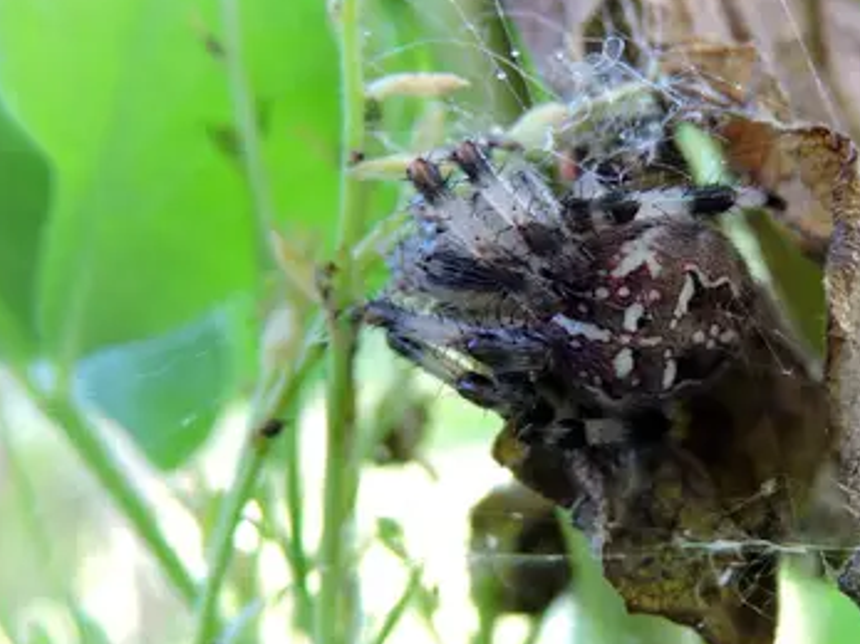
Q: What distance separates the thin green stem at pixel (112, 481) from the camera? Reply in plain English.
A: Somewhere near 0.095m.
